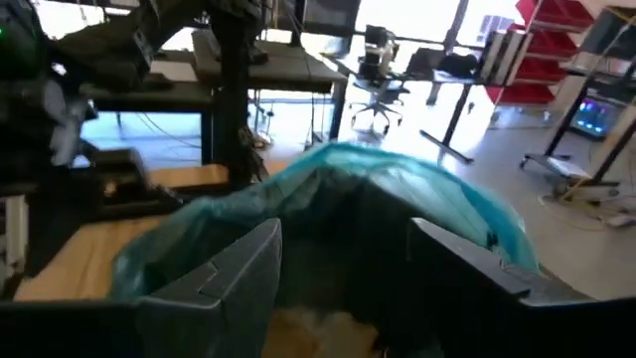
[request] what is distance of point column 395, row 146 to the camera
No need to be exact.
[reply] 333 cm
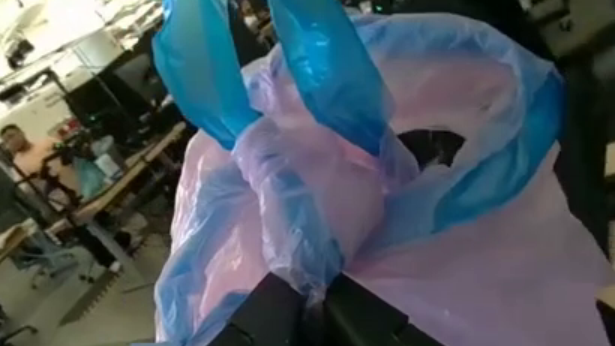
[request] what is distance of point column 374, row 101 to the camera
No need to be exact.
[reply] 11 cm
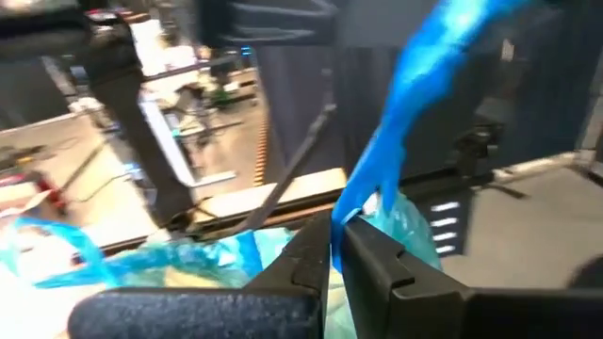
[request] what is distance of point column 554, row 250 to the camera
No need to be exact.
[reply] 130 cm
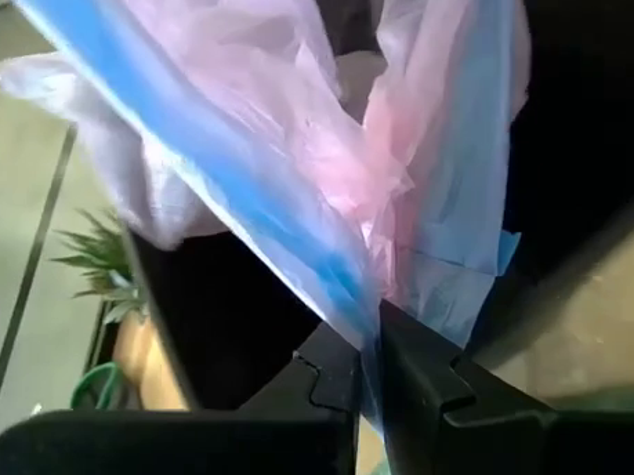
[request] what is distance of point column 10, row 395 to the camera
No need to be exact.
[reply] 179 cm
